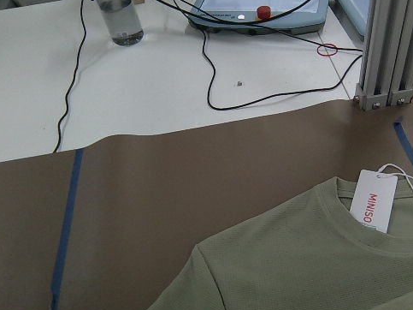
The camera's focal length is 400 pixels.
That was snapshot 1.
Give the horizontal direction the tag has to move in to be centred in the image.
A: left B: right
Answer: A
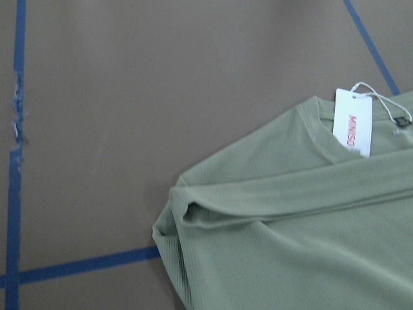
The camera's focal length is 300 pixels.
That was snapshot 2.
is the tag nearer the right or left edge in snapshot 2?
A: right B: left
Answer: A
